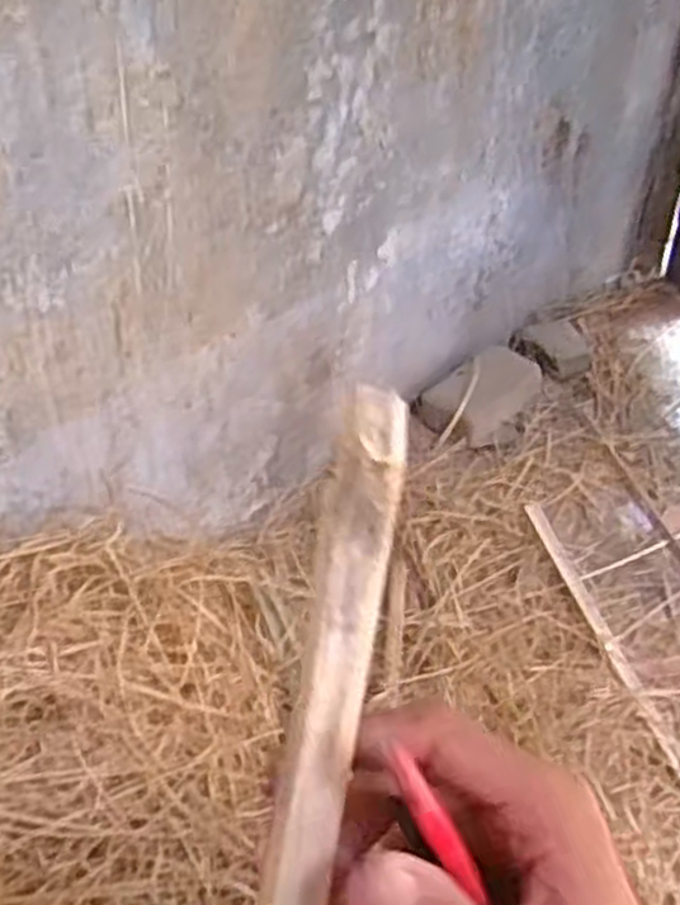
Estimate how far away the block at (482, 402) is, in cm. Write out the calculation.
Edge pixels: (436, 433), (535, 362)
Actual size: about 19.8 cm
Apparent size = sqrt((535 - 436)^2 + (433 - 362)^2) = 122 px
Focal length: about 970 px
Distance from the camera = focal length * actual size / apparent size = 970 * 19.8 / 122 = 157.4 cm
